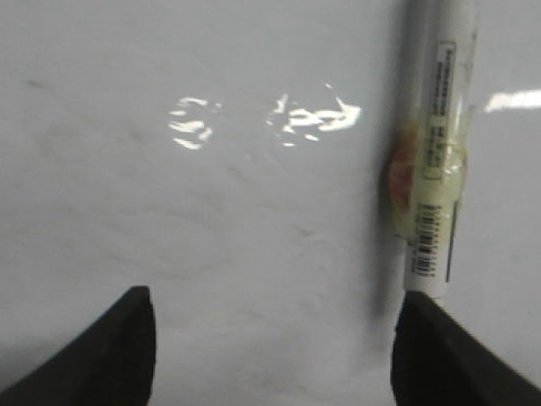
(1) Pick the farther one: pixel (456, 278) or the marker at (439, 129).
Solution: pixel (456, 278)
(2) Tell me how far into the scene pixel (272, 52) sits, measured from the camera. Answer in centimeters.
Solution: ~17.6 cm
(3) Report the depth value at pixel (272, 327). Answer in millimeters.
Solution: ~203 mm
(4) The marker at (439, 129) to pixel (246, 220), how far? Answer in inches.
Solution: ~2.8 in
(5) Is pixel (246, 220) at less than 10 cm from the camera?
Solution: no
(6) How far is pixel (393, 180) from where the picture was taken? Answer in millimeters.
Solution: ~190 mm
